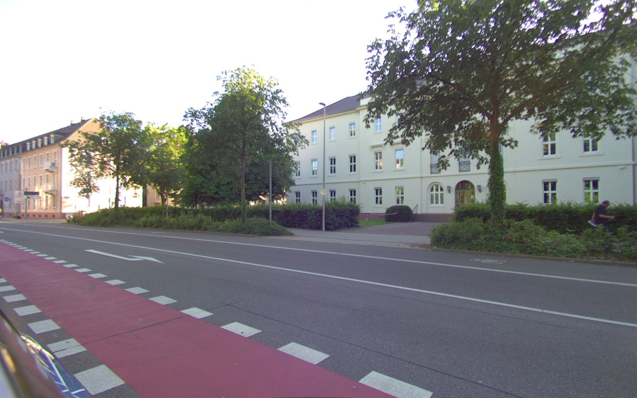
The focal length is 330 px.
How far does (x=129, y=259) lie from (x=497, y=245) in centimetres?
1157

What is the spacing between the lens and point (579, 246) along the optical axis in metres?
10.1

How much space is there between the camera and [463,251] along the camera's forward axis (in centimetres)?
1137

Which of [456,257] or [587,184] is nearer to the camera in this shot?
[456,257]

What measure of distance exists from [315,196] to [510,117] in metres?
31.7

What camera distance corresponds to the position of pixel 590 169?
25437mm

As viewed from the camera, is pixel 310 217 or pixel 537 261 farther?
pixel 310 217

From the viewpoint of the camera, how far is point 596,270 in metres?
8.01

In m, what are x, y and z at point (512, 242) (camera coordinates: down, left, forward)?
(1.46, -6.62, 11.03)

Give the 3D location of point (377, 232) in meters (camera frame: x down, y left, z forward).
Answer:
(2.23, -4.19, 21.84)

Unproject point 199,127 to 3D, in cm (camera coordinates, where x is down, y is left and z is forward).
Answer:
(-448, 740, 2153)

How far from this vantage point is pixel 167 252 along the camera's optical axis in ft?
35.5

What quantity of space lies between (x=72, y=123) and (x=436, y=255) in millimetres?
72659

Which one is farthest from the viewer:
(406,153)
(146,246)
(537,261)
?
(406,153)

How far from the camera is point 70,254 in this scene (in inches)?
419

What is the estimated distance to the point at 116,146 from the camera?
1198 inches

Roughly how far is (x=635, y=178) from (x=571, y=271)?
76.8ft

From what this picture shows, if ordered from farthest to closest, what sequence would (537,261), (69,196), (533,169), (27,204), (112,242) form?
(27,204) → (69,196) → (533,169) → (112,242) → (537,261)

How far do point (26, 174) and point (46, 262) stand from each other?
6741cm

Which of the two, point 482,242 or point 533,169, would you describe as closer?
point 482,242

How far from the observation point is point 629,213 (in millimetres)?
13322

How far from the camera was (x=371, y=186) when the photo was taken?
3809cm

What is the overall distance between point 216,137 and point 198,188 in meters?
15.6
